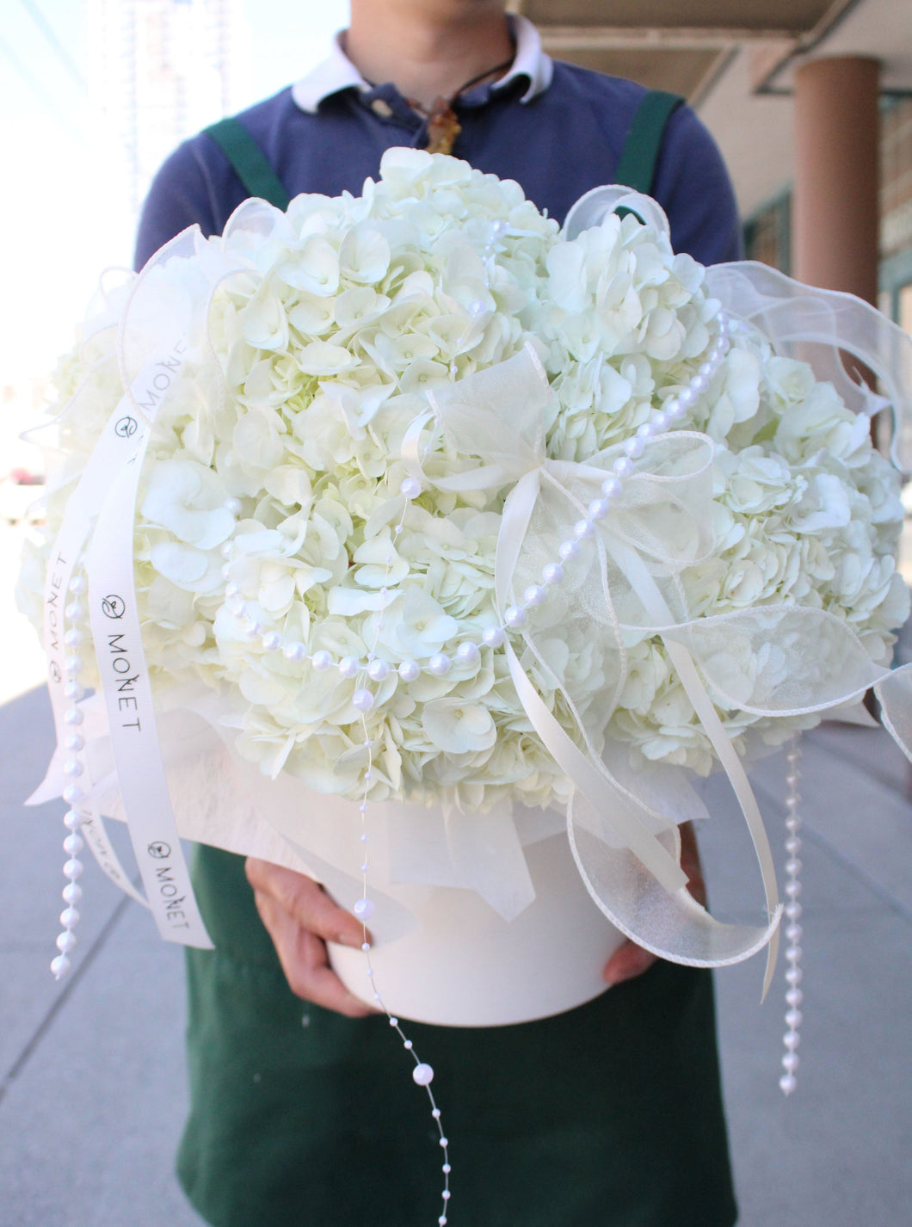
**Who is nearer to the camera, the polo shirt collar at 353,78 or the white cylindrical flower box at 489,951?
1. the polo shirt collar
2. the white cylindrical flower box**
2

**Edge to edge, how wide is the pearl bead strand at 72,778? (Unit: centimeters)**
0.6 centimetres.

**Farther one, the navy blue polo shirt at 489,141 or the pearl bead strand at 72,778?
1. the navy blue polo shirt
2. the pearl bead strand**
1

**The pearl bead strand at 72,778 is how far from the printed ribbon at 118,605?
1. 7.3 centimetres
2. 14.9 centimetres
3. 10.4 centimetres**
3

